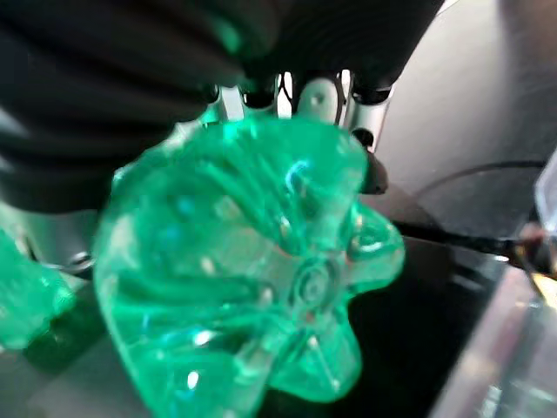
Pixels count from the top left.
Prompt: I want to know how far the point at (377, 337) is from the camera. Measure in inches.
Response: 5.2

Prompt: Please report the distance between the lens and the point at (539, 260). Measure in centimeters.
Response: 13.8

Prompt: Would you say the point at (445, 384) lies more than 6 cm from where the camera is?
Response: yes

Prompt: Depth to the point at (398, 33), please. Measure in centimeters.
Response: 6.9

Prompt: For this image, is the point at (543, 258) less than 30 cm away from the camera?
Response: yes

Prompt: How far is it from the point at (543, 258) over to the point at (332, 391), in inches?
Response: 5.3

